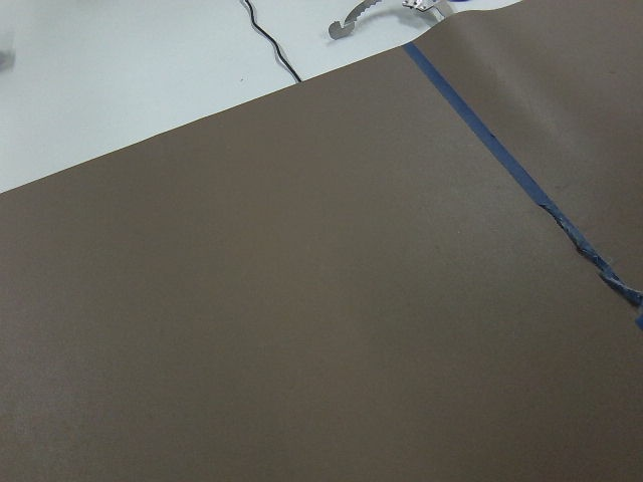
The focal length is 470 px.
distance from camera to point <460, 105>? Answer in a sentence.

It's 36.9cm away.

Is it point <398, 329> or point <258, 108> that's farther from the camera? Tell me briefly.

point <258, 108>

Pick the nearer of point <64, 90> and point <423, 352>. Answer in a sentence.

Point <423, 352> is closest.

